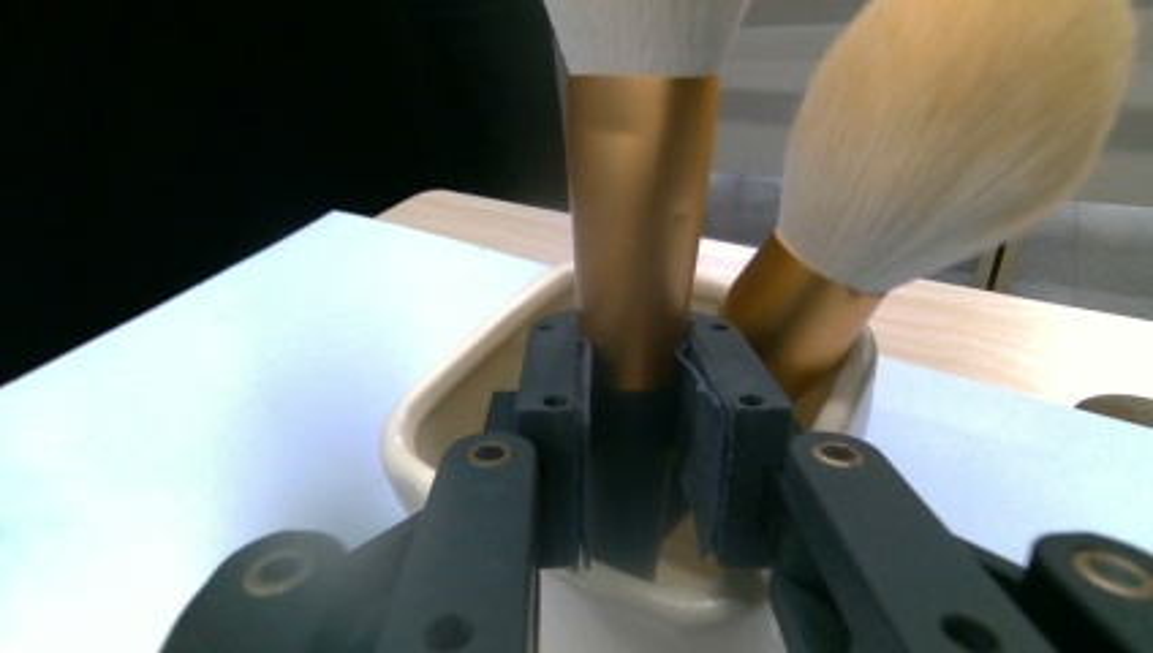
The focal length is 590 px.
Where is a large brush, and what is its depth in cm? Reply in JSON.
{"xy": [966, 88], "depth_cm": 7.6}
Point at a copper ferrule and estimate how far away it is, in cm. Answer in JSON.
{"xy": [643, 118], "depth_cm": 7.3}
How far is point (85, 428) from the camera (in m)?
0.324
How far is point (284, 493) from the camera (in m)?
0.258
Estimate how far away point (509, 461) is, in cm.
6.6
